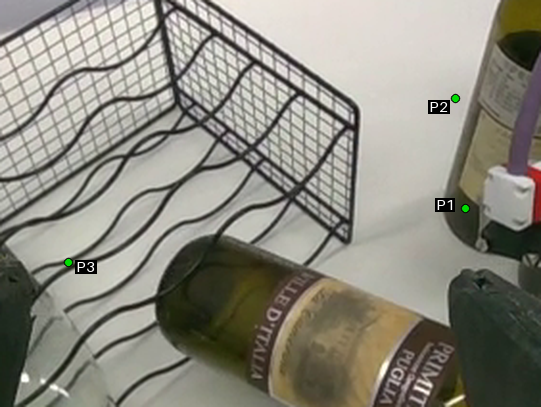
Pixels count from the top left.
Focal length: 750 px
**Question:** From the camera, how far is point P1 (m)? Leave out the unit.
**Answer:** 0.520

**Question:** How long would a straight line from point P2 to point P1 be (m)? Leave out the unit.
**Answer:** 0.146

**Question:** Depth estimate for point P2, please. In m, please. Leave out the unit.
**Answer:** 0.632

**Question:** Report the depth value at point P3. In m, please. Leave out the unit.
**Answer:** 0.542

